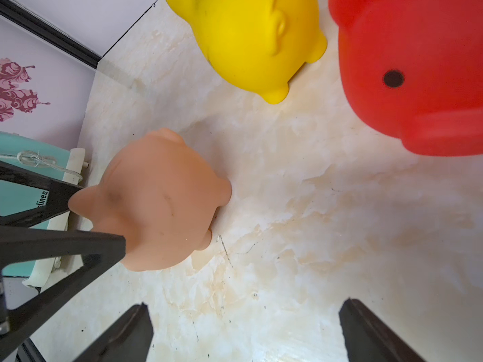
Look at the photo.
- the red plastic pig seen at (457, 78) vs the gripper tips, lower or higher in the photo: higher
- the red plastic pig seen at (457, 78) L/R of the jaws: right
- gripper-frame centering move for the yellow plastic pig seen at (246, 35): 0.1 cm left / 10.4 cm up
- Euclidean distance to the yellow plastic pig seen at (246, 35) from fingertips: 16.6 cm
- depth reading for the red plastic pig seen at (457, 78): 8.2 cm
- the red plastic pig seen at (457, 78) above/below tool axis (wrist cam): 8.3 cm up
